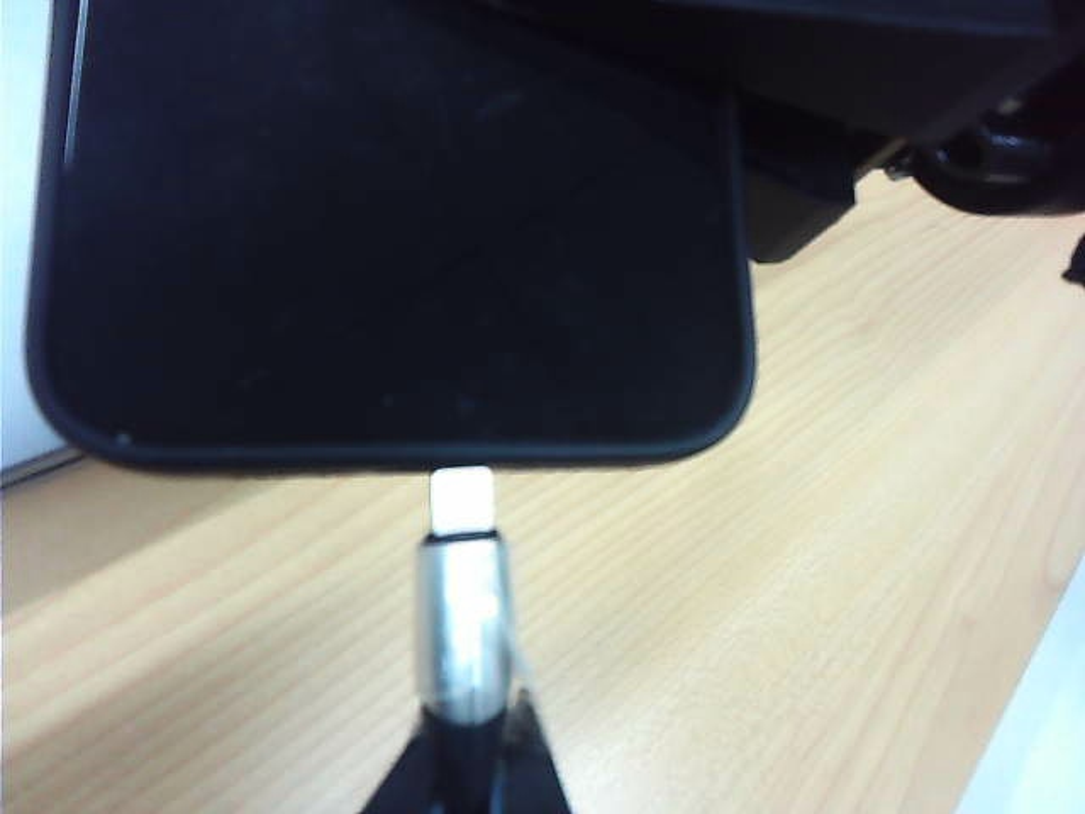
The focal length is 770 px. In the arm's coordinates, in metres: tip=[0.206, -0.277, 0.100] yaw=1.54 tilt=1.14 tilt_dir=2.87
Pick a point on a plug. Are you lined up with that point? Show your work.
Plug: at (463, 577)
Going straight down, the gripper lands at: (328, 784)
Error right in the image ~ -0.011 m, after correcting for the viewing angle (in raw pixels, the point is right of the landing spot)
Error up in the image ~ 0.010 m
Image right, in the arm's axes = (cos(yaw), sin(yaw)) = (cos(1.54), sin(1.54)) = (0.031, 1.000)
Image up, in the arm's axes = (-sin(yaw), cos(yaw)) = (-1.000, 0.031)
Move = error right * image right + error up * image up = -0.011 * (0.031, 1.000) + 0.010 * (-1.000, 0.031) = (-0.010, -0.011) m
New position = tip + move = (0.206, -0.277) + (-0.010, -0.011) = (0.196, -0.288) m
Distance to move = sqrt((-0.010)**2 + (-0.011)**2) = 0.015 m
Lined up (within 0.02 m)? 0.015 < 0.02, so yes
